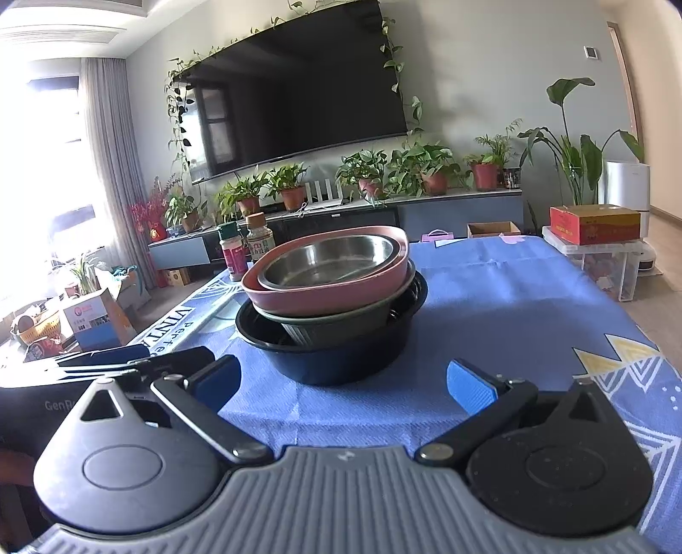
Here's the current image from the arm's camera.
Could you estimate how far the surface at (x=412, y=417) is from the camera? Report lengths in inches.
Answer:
6.4 inches
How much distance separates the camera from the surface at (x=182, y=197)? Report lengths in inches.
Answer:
72.5 inches
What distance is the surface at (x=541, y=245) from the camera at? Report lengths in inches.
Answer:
14.2 inches
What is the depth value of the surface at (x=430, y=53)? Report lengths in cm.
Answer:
128.4 centimeters
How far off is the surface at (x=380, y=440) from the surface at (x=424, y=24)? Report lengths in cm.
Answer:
184.0 centimeters
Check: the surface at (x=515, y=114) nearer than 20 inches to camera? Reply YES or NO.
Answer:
NO
